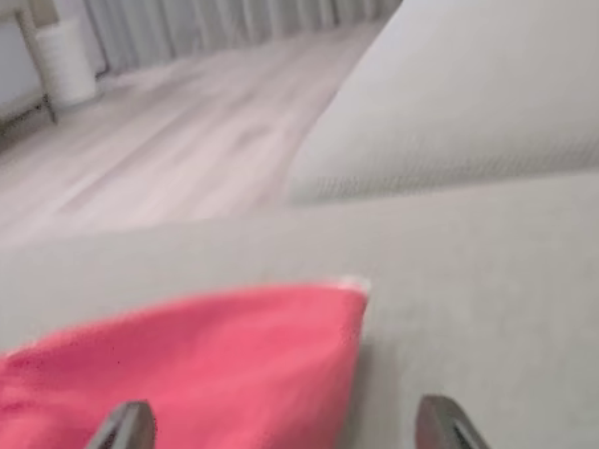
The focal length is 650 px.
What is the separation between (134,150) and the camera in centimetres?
233.9

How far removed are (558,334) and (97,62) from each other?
13.903 ft

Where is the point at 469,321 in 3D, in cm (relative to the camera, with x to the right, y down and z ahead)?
(6.7, 3.8, 25.8)

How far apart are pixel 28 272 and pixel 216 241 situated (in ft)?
0.43

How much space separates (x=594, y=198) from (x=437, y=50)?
1.656 feet

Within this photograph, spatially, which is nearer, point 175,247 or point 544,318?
point 544,318

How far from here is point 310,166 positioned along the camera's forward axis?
0.65 metres

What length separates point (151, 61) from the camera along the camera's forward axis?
4126mm

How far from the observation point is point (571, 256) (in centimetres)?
29.1

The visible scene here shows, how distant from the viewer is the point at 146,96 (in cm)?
326.2

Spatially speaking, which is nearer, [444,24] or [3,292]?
[3,292]

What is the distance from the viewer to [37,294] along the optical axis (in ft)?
1.27

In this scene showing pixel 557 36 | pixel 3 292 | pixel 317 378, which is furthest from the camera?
pixel 557 36

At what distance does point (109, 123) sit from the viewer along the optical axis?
111.11 inches

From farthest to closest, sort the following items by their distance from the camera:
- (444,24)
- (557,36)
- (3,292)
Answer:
1. (444,24)
2. (557,36)
3. (3,292)

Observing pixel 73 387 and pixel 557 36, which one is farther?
pixel 557 36

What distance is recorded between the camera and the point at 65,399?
0.19 m

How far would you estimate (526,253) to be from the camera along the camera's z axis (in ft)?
0.99

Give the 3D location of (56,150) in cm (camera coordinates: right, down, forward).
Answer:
(-94.7, -28.1, 262.8)

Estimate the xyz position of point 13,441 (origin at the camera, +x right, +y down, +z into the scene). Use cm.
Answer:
(-7.6, 5.6, 16.2)

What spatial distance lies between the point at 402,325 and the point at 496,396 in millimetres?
58

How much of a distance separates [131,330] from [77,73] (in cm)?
343.0

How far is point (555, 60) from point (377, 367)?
514mm
